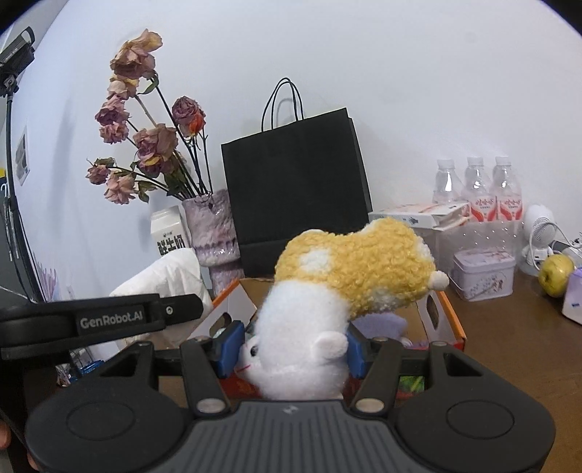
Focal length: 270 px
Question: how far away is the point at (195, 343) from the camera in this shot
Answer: about 92 mm

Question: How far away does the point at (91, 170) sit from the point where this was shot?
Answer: about 491 mm

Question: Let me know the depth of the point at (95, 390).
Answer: about 50 mm

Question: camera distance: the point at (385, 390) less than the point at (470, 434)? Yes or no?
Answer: no

